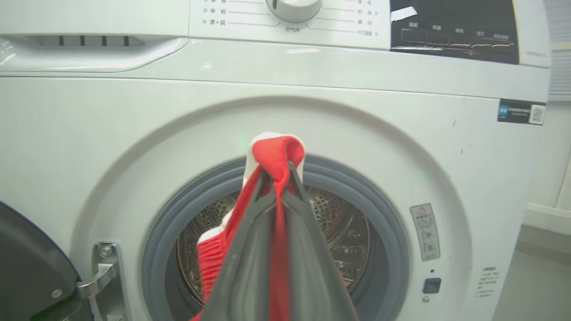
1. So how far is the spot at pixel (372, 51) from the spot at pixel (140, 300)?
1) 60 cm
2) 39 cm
2
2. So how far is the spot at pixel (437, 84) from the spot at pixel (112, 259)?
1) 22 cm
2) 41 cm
2
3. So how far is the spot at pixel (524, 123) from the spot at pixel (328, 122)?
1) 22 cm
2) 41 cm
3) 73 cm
1
